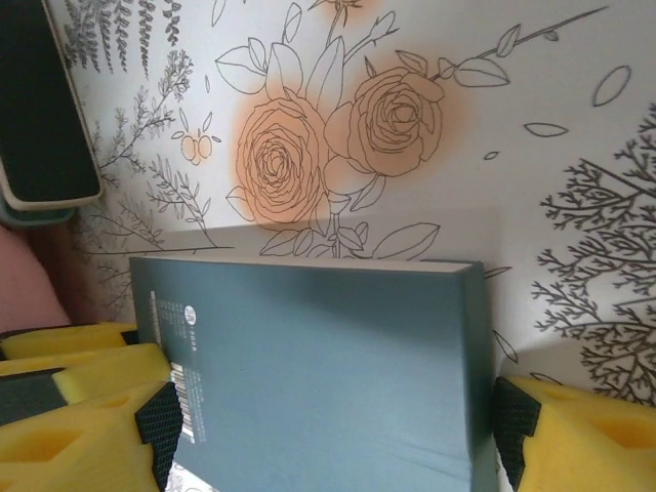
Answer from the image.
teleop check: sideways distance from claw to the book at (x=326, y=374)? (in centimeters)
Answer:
left 0.2
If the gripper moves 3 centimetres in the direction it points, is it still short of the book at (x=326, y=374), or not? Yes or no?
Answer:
No.
